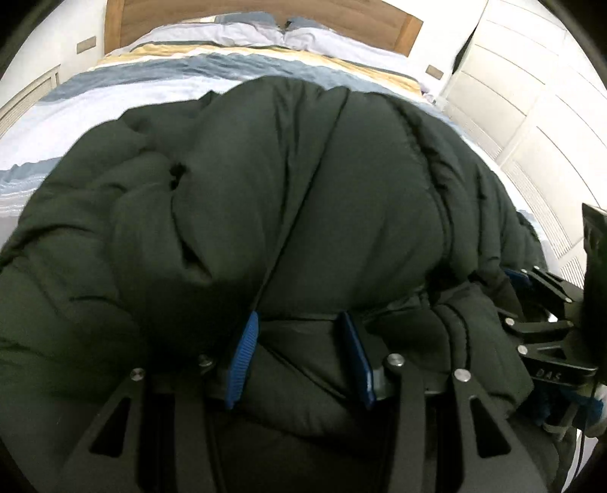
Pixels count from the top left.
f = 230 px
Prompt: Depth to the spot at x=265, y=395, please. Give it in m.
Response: Its depth is about 0.08 m.

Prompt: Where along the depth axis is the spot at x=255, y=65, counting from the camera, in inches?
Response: Roughly 18 in.

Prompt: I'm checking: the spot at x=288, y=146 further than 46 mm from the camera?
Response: yep

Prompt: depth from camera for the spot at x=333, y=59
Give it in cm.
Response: Somewhere near 71 cm.

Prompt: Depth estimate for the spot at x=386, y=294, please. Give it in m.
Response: I'd say 0.11 m.

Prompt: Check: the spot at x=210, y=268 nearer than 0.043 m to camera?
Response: nope

